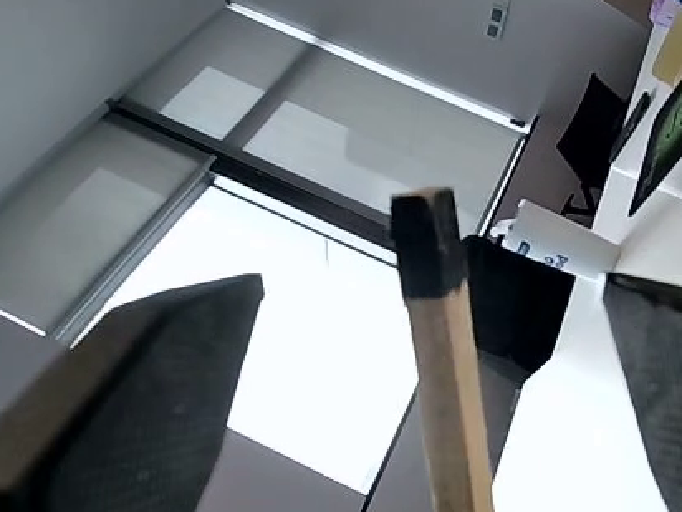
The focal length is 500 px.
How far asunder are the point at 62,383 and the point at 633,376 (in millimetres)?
84

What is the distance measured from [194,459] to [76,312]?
2388 mm

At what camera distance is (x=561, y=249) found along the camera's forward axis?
0.738 meters

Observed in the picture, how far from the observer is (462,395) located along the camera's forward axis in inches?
3.34

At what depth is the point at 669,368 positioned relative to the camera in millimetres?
68

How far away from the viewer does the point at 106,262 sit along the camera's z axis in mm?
2333

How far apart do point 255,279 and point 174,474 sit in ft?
0.115

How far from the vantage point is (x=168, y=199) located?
8.211 feet

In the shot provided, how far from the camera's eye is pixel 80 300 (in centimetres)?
225.0

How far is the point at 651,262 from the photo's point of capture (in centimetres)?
56.4

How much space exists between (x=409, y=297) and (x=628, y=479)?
0.419 metres

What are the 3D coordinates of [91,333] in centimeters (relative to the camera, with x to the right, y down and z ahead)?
(-3.3, 1.1, 7.4)

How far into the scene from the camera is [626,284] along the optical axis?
8.1 centimetres

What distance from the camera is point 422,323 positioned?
0.084m

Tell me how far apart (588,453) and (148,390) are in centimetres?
55.6

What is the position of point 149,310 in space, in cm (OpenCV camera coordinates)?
(-2.6, 0.8, 7.6)

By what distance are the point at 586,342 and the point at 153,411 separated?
726 millimetres

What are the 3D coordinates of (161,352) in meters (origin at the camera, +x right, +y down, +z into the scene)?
(-0.024, 0.013, 0.072)
